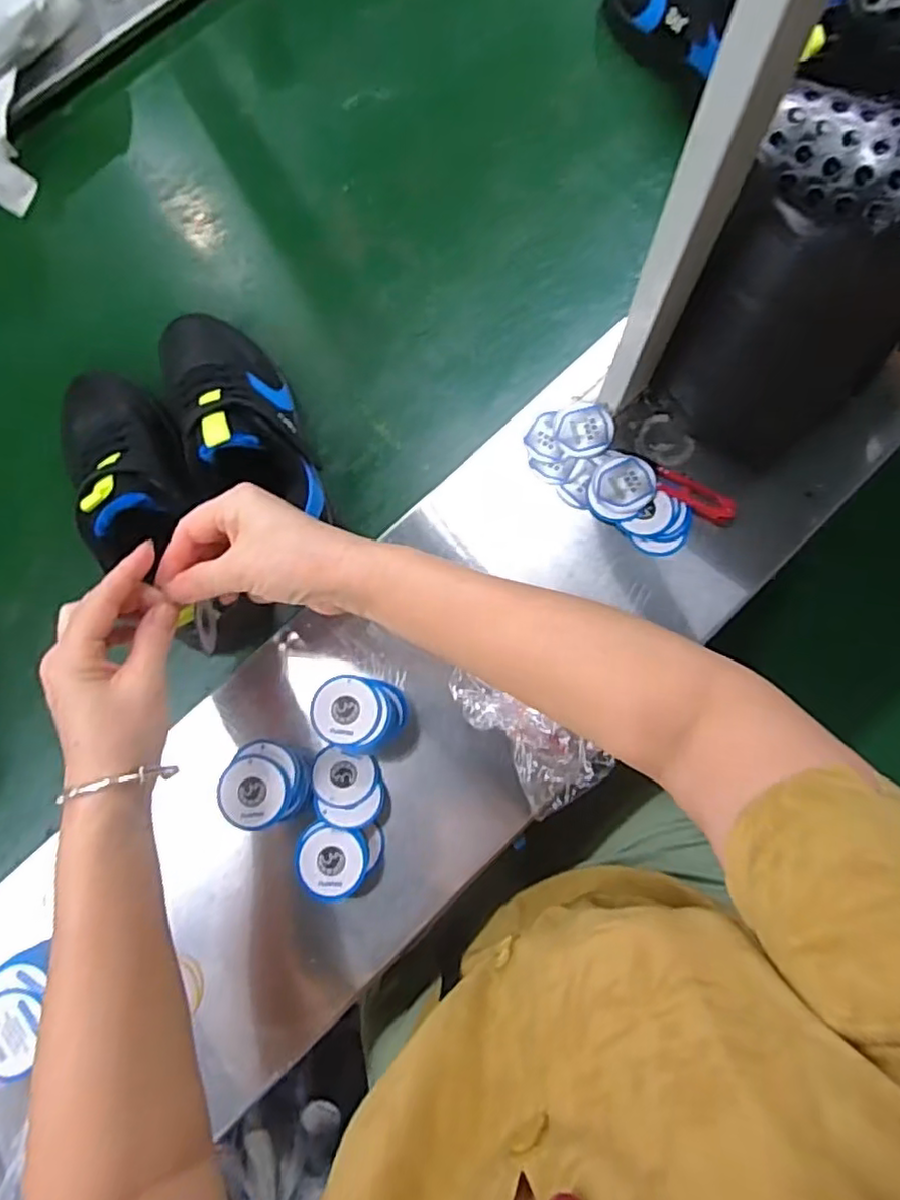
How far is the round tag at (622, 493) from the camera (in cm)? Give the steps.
Opposite edges: (587, 489), (657, 489)
Actual size ~ 5.6 cm
Size in pixels = 657 - 587 = 70 px
Focal length ~ 650 px
Distance = focal length * actual size / size in pixels = 650 * 5.6 / 70 = 52.0 cm
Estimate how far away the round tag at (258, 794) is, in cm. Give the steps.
Opposite edges: (254, 755), (254, 831)
Actual size ~ 5.2 cm
Size in pixels = 831 - 755 = 76 px
Distance = focal length * actual size / size in pixels = 650 * 5.2 / 76 = 44.5 cm
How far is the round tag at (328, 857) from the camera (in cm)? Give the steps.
Opposite edges: (327, 824), (327, 902)
Actual size ~ 5.5 cm
Size in pixels = 902 - 824 = 78 px
Distance = focal length * actual size / size in pixels = 650 * 5.5 / 78 = 45.8 cm
